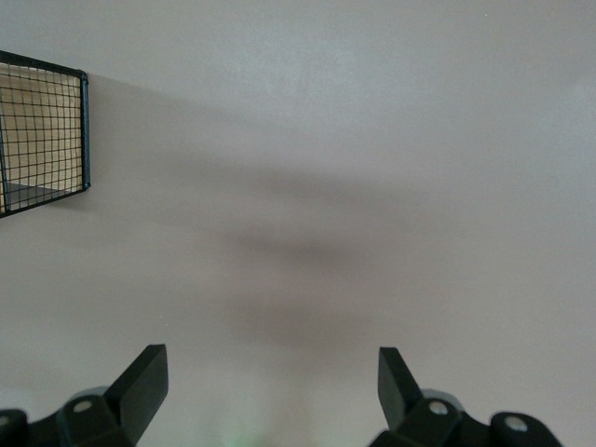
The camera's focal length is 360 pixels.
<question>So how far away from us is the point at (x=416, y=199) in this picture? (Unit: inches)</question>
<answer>20.2 in.</answer>
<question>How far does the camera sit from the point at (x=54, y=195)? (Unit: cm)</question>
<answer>46.9 cm.</answer>
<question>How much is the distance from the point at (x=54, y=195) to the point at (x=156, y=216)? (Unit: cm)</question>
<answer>12.9 cm.</answer>
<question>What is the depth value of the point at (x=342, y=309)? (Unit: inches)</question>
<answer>22.2 in.</answer>
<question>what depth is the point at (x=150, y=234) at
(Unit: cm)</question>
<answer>52.9 cm.</answer>
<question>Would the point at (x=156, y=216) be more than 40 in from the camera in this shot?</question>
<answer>No.</answer>
